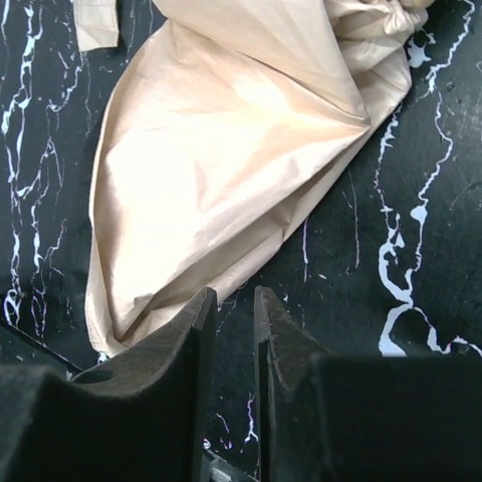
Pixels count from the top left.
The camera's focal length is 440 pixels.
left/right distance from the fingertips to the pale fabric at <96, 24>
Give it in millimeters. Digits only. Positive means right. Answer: -100
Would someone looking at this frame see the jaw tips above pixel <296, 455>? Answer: yes
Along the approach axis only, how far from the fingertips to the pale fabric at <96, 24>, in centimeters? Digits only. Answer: 23.1
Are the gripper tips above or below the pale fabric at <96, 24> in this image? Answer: below
